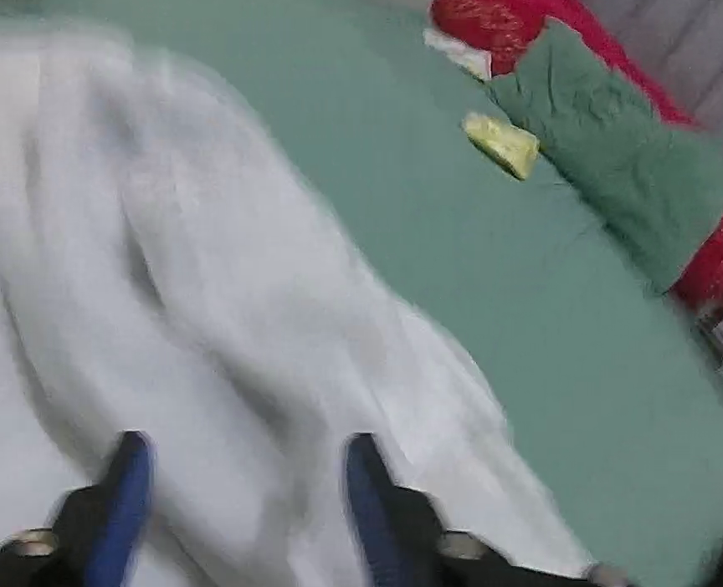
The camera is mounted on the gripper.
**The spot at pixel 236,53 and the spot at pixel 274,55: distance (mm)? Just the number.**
60

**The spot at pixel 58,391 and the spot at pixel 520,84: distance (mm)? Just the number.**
1212

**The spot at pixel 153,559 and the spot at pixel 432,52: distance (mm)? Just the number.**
1169

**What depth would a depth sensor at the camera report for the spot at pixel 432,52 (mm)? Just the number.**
1093

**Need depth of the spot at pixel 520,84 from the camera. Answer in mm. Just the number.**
1125

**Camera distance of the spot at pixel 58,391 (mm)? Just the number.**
155

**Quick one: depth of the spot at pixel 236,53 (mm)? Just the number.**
480

